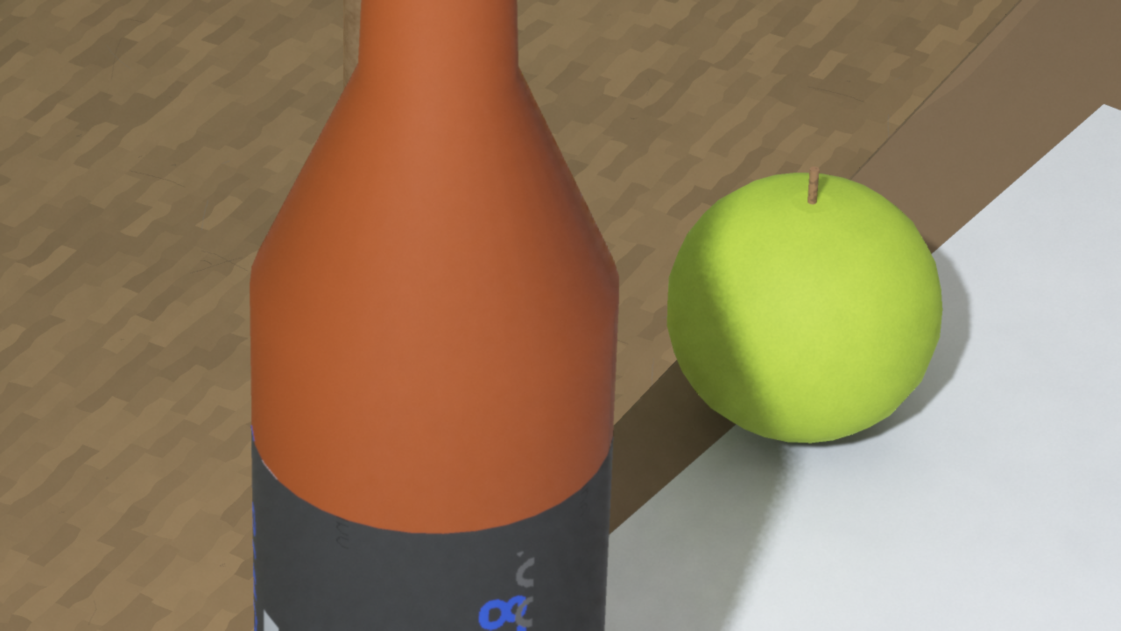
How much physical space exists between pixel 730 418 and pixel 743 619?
67mm

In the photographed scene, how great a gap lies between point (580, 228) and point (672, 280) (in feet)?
0.894

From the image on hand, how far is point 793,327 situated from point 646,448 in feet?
0.212

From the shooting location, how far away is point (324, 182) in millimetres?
870

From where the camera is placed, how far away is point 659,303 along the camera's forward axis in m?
2.376

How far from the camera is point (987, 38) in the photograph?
1.339m

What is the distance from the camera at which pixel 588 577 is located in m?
0.919

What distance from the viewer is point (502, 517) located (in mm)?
889

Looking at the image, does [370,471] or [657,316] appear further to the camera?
[657,316]

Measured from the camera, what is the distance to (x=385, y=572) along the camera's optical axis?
2.934ft

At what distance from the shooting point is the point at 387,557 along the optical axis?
89.2 cm

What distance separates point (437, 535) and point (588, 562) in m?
0.043

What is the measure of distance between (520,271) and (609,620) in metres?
0.252

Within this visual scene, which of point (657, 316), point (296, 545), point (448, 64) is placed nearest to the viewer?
point (448, 64)

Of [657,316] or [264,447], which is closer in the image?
[264,447]

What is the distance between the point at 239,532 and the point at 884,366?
1103 millimetres

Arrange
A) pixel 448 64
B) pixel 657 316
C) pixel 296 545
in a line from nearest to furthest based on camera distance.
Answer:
1. pixel 448 64
2. pixel 296 545
3. pixel 657 316

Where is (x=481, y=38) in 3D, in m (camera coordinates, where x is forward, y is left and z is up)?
(0.849, 0.015, 0.054)

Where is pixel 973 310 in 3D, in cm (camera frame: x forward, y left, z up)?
(121.8, -11.5, 0.1)

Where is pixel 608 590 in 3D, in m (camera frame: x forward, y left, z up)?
(1.112, -0.012, -0.070)

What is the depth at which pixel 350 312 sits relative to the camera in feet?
2.844

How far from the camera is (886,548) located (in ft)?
3.707
